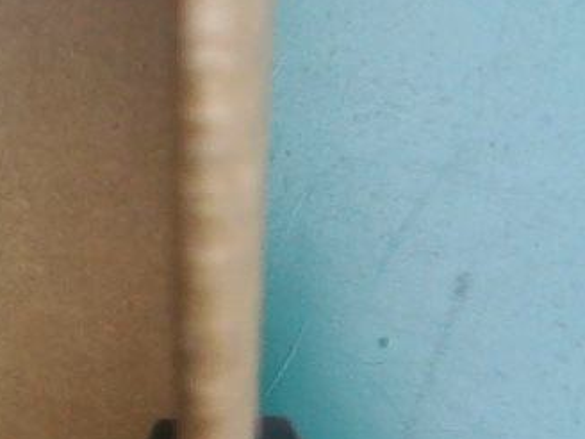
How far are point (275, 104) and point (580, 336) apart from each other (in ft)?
0.498

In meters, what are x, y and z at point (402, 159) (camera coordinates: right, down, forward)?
(0.044, -0.024, 0.367)

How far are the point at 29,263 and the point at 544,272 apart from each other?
248mm

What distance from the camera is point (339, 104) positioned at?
14.70 inches

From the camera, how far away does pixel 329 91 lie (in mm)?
375

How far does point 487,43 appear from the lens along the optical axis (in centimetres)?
37.6

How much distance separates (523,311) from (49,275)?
239 mm

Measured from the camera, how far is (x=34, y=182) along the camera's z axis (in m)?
0.150

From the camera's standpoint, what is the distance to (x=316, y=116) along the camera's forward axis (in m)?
0.373

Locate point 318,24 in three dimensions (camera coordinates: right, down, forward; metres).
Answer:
(0.011, -0.083, 0.382)

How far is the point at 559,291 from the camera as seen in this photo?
35.2 centimetres

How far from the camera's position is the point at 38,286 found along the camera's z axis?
0.154 meters

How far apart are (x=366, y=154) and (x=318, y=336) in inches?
3.06

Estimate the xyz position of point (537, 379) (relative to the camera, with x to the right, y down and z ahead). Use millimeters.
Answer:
(93, 61, 345)

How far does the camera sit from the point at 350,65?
37.7 centimetres

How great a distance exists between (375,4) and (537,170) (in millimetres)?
97

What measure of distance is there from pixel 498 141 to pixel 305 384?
0.125m

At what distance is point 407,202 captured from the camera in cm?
36.3
